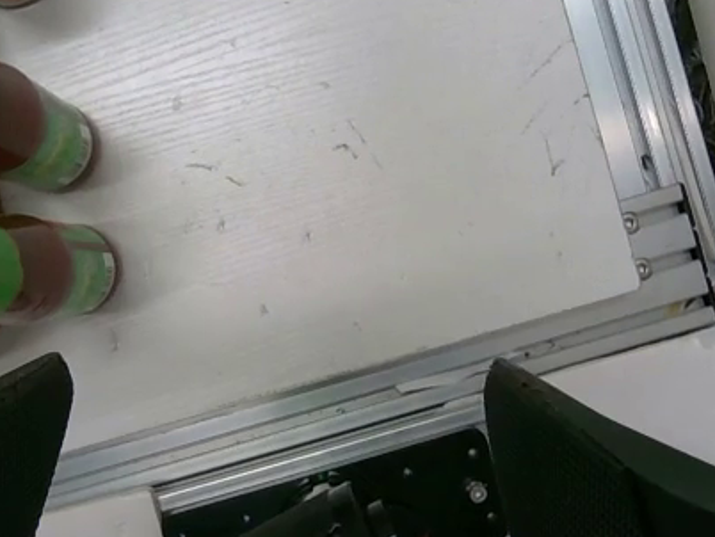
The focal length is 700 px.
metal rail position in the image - (625, 73)
